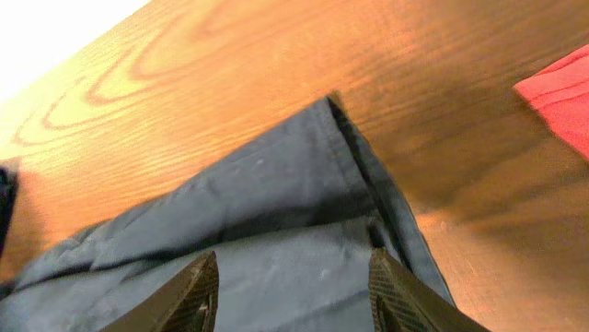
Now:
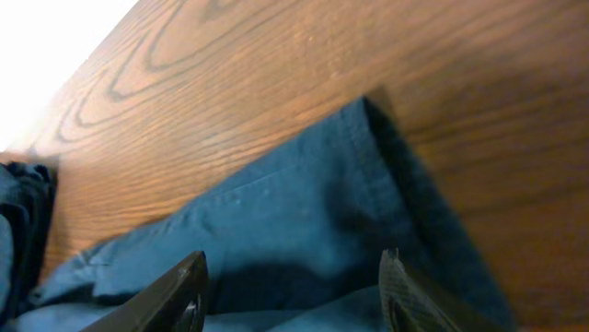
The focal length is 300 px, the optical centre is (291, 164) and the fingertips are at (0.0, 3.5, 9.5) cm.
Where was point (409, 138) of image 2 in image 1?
[353, 121]
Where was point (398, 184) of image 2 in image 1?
[350, 147]
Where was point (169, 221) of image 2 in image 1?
[176, 192]
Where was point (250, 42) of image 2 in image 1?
[237, 60]
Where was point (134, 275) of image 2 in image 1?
[141, 240]
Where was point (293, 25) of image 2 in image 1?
[271, 49]
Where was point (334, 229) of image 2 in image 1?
[310, 178]
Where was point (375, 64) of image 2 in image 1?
[331, 76]
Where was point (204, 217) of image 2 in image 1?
[210, 183]
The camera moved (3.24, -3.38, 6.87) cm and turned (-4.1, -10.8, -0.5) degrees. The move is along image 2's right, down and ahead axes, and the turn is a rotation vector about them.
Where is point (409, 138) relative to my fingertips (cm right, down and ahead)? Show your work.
Match in image 1: (353, 121)
Lens distortion: small
With the camera's turn undone = (353, 121) rotated by (4.1, 10.8, 0.5) degrees = (417, 96)
Shift in y = 96 - 138 = -42 px
Pixels from centre = 96 - 164 = -68 px
Depth = (focal length * move down - pixels from centre * move ahead) / shift = (300 * (-3.38) - (-68) * 6.87) / (-42) = (-1014 - (-467.16)) / (-42) = -546.84 / (-42) = 13.0 cm
Right of the camera = (x - centre x) * depth / focal length = (409 - 291) * 13.0 / 300 = 5.1 cm
Down from the camera = (y - centre y) * depth / focal length = (138 - 164) * 13.0 / 300 = -1.1 cm
Offset = (right, down, depth) - fingertips = (5.1, -1.1, 13.0) - (0.0, 3.5, 9.5) = (5.1, -4.6, 3.5) cm
Is that point where the fingertips would close? no
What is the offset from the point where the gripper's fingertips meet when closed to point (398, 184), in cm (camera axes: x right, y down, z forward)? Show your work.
Match in image 1: (350, 147)
Lens distortion: small
With the camera's turn undone = (350, 147) rotated by (4.1, 10.8, 0.5) degrees = (413, 124)
Shift in y = 124 - 184 = -60 px
Pixels from centre = 124 - 164 = -40 px
Depth = (focal length * move down - pixels from centre * move ahead) / shift = (300 * (-3.38) - (-40) * 6.87) / (-60) = (-1014 - (-274.8)) / (-60) = -739.2 / (-60) = 12.3 cm
Right of the camera = (x - centre x) * depth / focal length = (398 - 291) * 12.3 / 300 = 4.4 cm
Down from the camera = (y - centre y) * depth / focal length = (184 - 164) * 12.3 / 300 = 0.8 cm
Offset = (right, down, depth) - fingertips = (4.4, 0.8, 12.3) - (0.0, 3.5, 9.5) = (4.4, -2.7, 2.8) cm
Is that point where the fingertips would close? no
